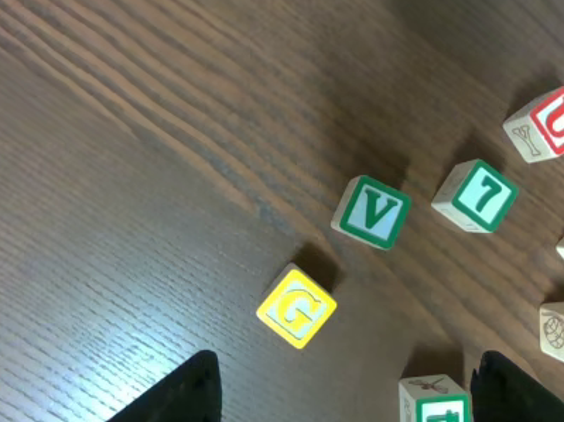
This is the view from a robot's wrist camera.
Compared with the fingertips, the yellow cube @ column 298, row 306 sits off to the side by 0.022 m left.
The green-edged cube @ column 477, row 195 sits 0.172 m from the gripper's fingertips.
Along where the gripper points, the separation between its tips and the yellow cube @ column 298, row 306 is 0.115 m.
